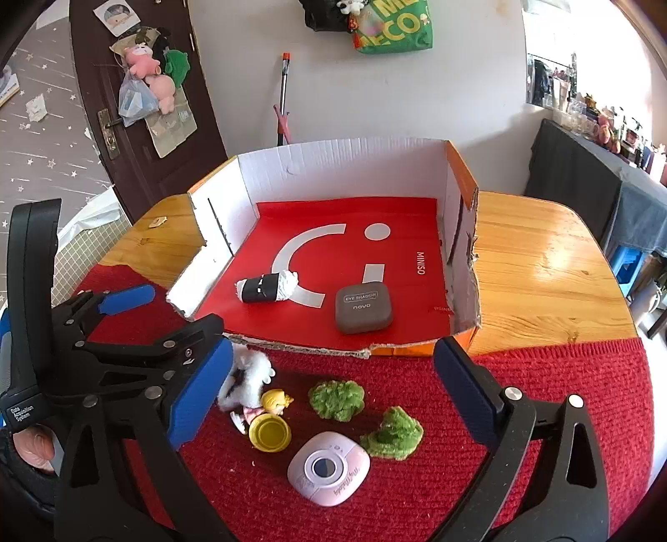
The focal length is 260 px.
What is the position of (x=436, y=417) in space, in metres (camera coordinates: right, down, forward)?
(0.076, 0.109, 0.151)

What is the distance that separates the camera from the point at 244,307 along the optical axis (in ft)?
0.831

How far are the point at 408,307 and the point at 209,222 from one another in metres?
0.239

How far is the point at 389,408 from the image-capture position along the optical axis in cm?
14.9

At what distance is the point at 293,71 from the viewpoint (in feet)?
3.348

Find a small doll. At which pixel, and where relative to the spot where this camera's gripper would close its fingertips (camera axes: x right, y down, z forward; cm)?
[271,407], offset (-4.4, 6.5, 3.4)

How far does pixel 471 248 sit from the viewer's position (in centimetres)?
18.6

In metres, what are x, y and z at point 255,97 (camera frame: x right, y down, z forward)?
(-0.426, -0.950, 1.181)

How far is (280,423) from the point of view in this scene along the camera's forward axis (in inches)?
6.37

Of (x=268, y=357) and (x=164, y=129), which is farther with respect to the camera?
(x=164, y=129)

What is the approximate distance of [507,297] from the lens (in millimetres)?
218

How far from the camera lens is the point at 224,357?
0.100 metres

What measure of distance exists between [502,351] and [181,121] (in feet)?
5.293

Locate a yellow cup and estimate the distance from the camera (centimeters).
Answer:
[270, 434], 15.7 centimeters

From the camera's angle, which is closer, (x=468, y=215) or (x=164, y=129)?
(x=468, y=215)

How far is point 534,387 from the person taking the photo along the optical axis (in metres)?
0.141

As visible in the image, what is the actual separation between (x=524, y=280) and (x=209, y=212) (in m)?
0.370

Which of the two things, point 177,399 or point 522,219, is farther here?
point 522,219

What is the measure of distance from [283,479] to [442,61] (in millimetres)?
1329
